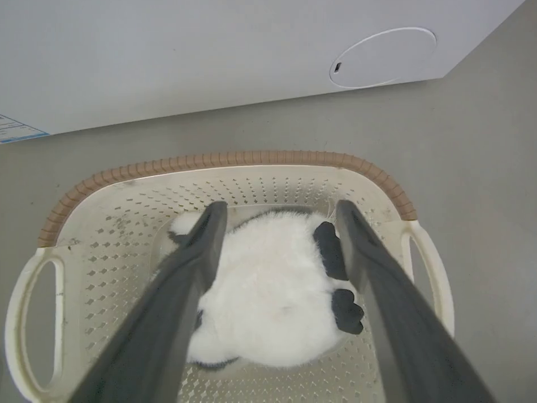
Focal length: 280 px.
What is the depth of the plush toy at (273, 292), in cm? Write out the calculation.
True size ~ 13.9 cm
Opposite edges: (270, 210), (276, 367)
Size in pixels = sqrt((276 - 270)**2 + (367 - 210)**2) = 157 px
Depth = focal length * true size / size in pixels = 280 * 13.9 / 157 = 24.8 cm
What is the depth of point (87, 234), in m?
0.25
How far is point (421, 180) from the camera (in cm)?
37.4
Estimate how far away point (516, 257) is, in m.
0.35
